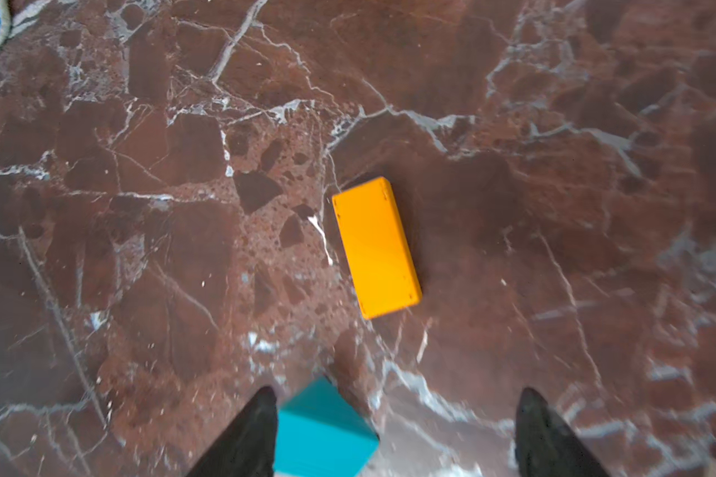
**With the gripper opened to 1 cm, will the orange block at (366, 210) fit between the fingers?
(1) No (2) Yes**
1

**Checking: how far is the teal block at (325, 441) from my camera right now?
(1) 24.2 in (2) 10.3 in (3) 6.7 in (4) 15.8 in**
3

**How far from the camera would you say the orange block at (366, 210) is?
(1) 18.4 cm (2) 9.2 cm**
1

